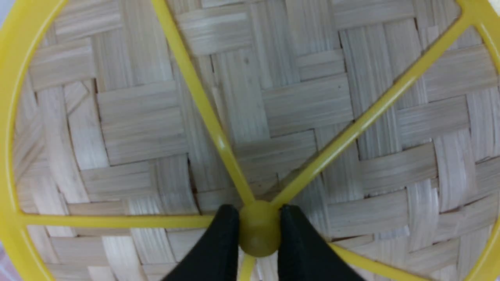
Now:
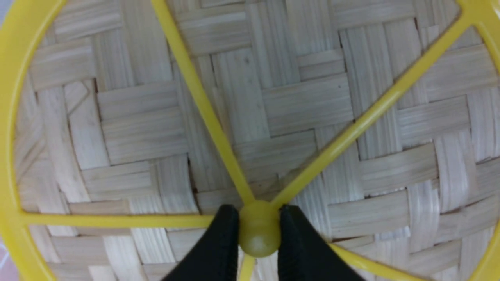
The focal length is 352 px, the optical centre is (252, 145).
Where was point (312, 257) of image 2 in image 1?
on the gripper
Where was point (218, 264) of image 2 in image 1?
on the gripper
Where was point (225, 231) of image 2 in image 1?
on the gripper
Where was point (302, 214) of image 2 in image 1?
on the gripper
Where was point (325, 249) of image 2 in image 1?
on the gripper
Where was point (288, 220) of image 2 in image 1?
on the gripper
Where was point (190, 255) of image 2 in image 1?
on the gripper
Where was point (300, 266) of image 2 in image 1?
on the gripper
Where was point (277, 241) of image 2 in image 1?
on the gripper
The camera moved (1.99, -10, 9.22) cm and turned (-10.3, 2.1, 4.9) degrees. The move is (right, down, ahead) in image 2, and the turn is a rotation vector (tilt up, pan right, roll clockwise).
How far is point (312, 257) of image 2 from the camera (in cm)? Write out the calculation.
In image 1: it moves with the camera, so can't triangulate
Depth ≈ 8.3 cm
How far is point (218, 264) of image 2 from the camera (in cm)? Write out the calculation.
In image 1: it moves with the camera, so can't triangulate
Depth ≈ 8.0 cm
